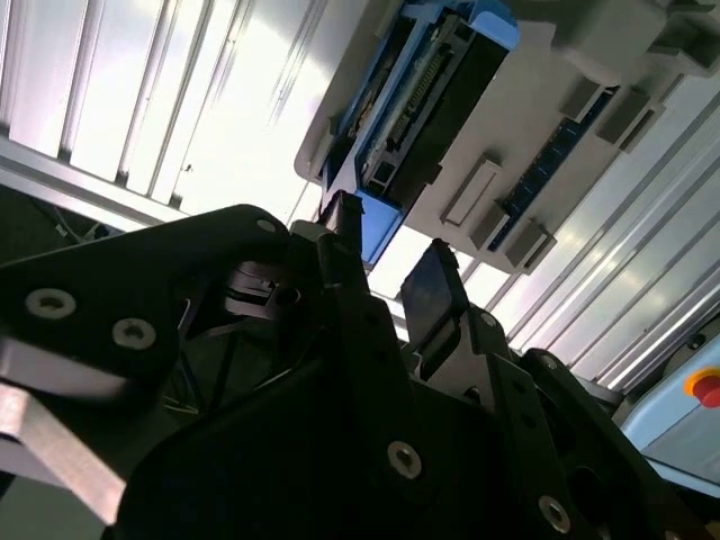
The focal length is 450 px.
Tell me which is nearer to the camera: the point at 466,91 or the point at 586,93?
the point at 466,91

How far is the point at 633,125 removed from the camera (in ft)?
0.959

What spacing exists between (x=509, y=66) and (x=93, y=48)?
268 millimetres

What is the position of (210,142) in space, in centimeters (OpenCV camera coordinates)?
(-10.5, -8.8, 31.5)

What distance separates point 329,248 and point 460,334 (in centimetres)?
4.3

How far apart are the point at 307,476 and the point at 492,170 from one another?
11.40 inches

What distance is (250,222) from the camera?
0.361 ft

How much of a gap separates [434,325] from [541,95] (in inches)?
9.43

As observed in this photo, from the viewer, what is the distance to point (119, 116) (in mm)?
302

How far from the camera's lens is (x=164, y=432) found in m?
0.068

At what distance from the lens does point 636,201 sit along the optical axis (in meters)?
0.355

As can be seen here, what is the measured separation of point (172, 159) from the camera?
320 millimetres

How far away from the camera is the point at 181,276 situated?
3.34 inches

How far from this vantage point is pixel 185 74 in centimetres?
29.1

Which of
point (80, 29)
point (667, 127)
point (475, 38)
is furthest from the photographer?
point (667, 127)

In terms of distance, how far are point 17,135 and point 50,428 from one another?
32.9 centimetres

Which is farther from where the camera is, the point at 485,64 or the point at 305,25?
the point at 305,25

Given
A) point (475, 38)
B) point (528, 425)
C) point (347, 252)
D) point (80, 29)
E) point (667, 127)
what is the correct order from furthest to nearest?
point (667, 127) → point (80, 29) → point (475, 38) → point (347, 252) → point (528, 425)

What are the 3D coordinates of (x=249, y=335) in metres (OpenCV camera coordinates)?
(-0.346, 0.219, 1.413)

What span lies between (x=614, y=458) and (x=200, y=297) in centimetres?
9.6

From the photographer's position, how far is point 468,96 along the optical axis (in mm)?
157

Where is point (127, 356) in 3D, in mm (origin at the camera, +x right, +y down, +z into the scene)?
(-34, 13, 65)

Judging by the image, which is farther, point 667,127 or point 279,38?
point 667,127
